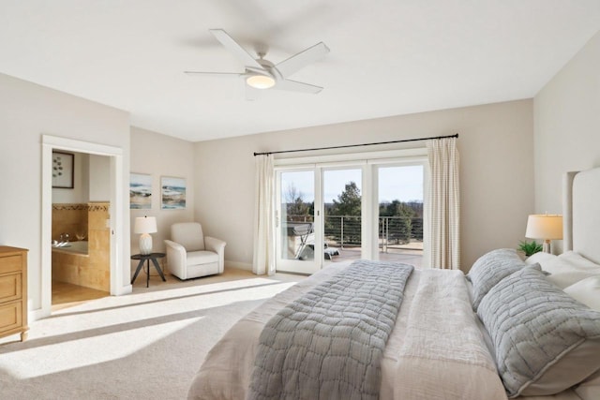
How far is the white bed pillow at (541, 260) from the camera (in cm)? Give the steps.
Endpoints: (525, 261), (556, 257)
Actual size ≈ 25.4 cm
Apparent size = √((556 - 525)² + (261 - 257)²) = 31 px
Focal length ≈ 300 px
Distance from the camera = focal length · actual size / apparent size = 300 · 25.4 / 31 = 245.8 cm
